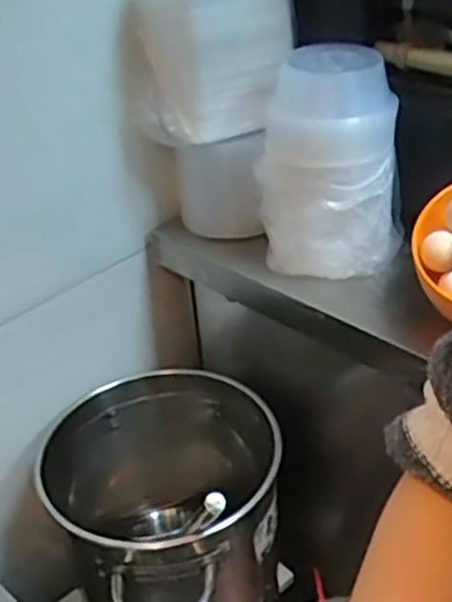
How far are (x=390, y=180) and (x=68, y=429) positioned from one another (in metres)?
0.56

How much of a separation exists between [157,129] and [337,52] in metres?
0.24

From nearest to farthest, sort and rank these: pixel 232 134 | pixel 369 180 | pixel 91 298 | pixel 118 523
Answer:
pixel 369 180, pixel 232 134, pixel 91 298, pixel 118 523

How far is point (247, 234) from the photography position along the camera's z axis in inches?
40.34

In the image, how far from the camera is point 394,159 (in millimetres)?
898

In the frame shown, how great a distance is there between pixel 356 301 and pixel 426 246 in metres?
0.13

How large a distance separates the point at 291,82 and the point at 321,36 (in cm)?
12.1

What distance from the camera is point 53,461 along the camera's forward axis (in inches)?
43.38

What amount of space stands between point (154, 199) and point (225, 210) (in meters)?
0.10

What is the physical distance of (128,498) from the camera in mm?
1196

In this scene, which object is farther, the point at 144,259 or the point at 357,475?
the point at 357,475

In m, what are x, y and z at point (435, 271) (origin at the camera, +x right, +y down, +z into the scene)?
(0.222, -0.031, 0.795)

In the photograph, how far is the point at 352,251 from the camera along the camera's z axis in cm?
90.2

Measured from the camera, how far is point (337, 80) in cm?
82.2

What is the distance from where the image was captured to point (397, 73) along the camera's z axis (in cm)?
92.4

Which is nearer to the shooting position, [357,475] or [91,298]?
[91,298]

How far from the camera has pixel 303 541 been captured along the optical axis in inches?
49.02

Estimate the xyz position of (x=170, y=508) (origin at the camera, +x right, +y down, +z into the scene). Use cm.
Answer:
(-9.0, 34.0, 123.5)

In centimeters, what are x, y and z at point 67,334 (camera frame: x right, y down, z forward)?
(-22.5, 4.8, 109.2)

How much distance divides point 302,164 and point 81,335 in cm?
44.6

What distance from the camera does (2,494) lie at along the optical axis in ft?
3.57

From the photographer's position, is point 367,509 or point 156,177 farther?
point 367,509

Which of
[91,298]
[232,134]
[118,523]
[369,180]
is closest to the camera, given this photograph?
[369,180]
